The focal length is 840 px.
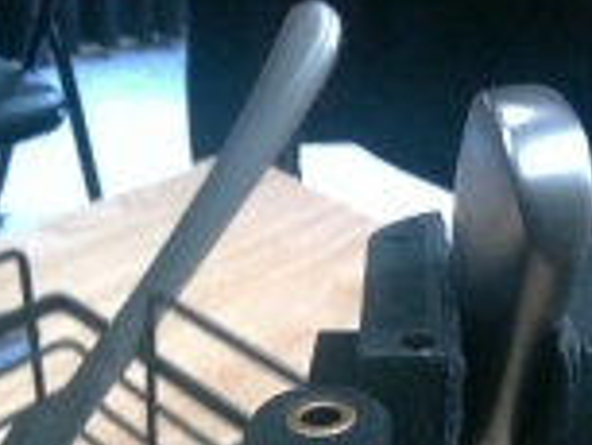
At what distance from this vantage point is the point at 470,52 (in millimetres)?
1431

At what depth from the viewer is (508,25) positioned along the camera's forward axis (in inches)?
53.53

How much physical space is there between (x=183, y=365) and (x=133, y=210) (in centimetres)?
16.0

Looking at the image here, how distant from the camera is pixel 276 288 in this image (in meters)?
0.496

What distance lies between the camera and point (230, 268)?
513mm

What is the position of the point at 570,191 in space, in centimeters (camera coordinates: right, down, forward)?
(2.5, -0.3, 7.5)

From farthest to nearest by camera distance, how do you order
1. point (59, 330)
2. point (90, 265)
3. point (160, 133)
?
point (160, 133) → point (90, 265) → point (59, 330)

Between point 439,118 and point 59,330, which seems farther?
point 439,118

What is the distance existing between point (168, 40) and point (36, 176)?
92.9 cm

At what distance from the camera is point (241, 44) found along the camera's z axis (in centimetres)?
150.0

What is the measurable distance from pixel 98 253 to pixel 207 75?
1088 mm

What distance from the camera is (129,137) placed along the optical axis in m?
2.133

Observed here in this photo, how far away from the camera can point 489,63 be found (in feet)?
4.620

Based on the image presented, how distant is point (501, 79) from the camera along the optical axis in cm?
139.7

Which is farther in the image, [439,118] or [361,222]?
[439,118]

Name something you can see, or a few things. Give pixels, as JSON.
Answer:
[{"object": "utensil handle", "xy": [520, 210]}]

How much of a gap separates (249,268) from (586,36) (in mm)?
936

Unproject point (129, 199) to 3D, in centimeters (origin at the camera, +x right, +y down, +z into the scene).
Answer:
(-10.9, -1.5, 57.8)
